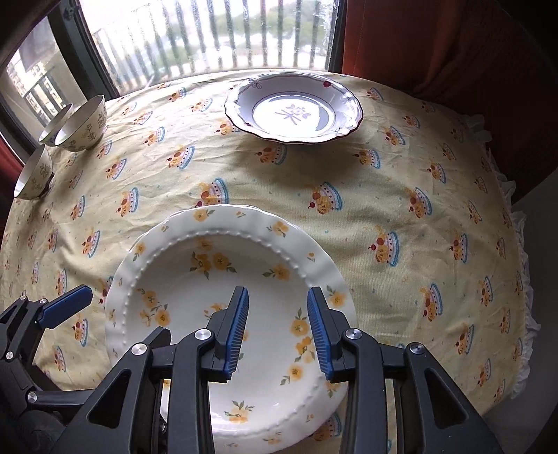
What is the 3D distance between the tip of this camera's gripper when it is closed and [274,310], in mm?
39

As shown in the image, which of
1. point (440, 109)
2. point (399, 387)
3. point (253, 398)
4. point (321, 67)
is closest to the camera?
point (399, 387)

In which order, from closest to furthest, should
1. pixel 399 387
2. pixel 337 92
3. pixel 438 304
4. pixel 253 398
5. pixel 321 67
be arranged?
pixel 399 387, pixel 253 398, pixel 438 304, pixel 337 92, pixel 321 67

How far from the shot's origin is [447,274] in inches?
7.34

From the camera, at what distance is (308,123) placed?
250 millimetres

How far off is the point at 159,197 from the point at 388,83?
45.4 cm

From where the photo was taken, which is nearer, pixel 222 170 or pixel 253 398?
pixel 253 398

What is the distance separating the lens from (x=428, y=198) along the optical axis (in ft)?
0.70

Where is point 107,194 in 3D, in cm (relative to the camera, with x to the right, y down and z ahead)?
(-23.7, -6.3, 22.6)

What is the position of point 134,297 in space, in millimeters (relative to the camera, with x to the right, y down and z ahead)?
(-119, 48, 147)

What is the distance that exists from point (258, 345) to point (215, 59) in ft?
7.42

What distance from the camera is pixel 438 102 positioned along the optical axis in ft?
0.92

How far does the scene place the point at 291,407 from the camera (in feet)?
0.40

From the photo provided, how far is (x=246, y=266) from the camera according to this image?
170mm

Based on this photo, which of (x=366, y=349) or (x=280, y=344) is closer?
(x=366, y=349)

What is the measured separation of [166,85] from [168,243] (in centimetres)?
38.7

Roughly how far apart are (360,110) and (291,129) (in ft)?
0.32

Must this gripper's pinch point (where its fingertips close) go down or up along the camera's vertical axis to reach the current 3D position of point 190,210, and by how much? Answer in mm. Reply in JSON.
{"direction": "up", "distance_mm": 61}

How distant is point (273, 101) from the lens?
268 millimetres

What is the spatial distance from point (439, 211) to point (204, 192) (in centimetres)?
27.9

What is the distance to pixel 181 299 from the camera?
16.4 centimetres

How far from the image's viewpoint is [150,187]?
22.5 cm

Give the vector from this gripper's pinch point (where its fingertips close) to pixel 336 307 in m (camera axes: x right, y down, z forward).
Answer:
(0.040, 0.011, 0.012)

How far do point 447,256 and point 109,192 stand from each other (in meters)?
0.44

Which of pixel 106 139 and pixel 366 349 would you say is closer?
pixel 366 349

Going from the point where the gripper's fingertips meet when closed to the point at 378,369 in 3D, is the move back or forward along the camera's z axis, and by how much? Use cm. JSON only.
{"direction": "back", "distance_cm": 7.4}

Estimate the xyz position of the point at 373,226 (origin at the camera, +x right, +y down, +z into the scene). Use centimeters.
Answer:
(9.9, -1.3, 20.6)
